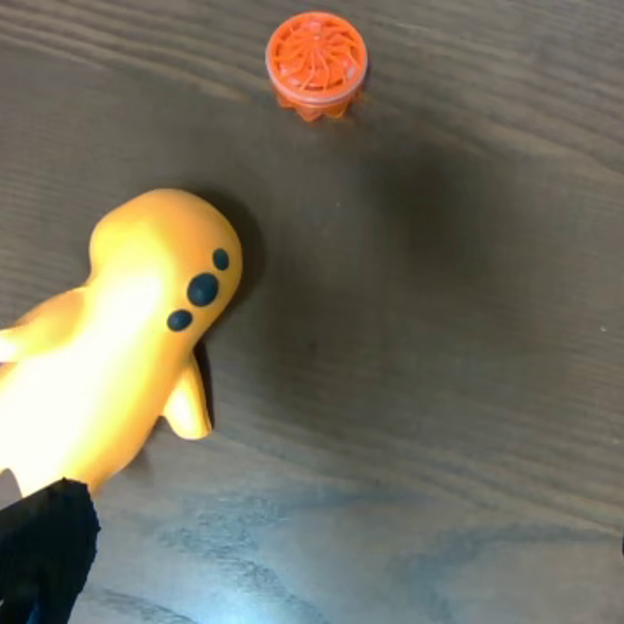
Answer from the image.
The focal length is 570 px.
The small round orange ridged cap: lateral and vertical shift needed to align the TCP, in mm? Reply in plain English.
Needs 18 mm to the left and 69 mm up to point at the small round orange ridged cap.
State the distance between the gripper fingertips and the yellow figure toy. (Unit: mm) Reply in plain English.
Approximately 150 mm.
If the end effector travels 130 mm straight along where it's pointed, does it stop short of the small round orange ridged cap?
yes
